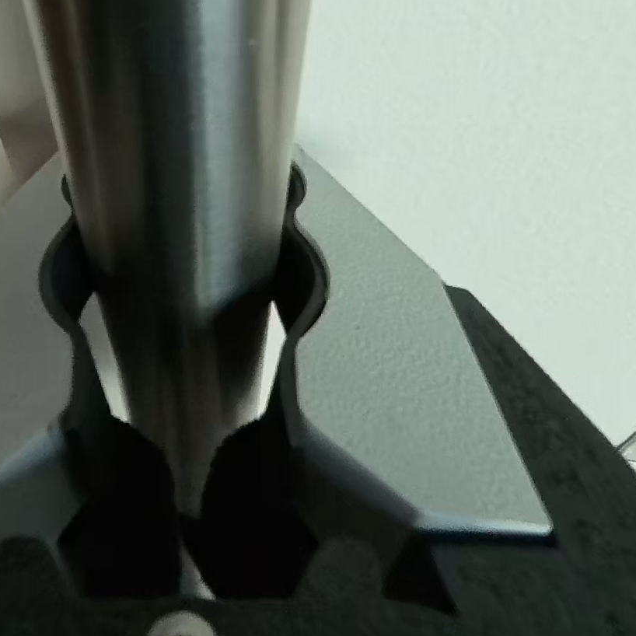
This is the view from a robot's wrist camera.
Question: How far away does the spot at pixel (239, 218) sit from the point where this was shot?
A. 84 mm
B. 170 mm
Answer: A. 84 mm

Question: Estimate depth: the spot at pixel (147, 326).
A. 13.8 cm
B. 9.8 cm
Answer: B. 9.8 cm

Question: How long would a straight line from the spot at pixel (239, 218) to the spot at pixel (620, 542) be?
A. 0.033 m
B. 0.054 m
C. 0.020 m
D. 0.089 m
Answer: B. 0.054 m

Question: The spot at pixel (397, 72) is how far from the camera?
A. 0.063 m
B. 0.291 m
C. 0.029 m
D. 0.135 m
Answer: D. 0.135 m

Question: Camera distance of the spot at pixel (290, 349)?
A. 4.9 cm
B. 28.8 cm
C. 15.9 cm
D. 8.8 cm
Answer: D. 8.8 cm

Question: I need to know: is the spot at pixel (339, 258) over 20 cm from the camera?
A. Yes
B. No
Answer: B. No

